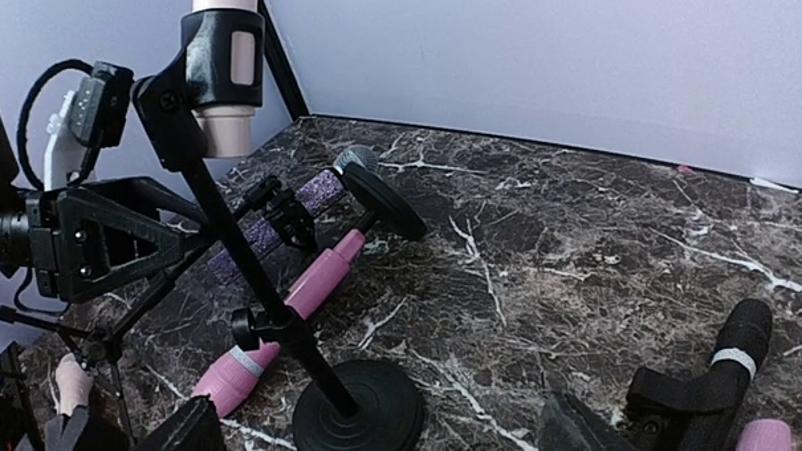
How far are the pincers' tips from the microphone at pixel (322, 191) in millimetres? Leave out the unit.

442

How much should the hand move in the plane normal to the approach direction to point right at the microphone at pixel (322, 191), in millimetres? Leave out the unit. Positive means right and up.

(-70, -138)

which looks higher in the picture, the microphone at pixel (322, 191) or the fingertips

the microphone at pixel (322, 191)

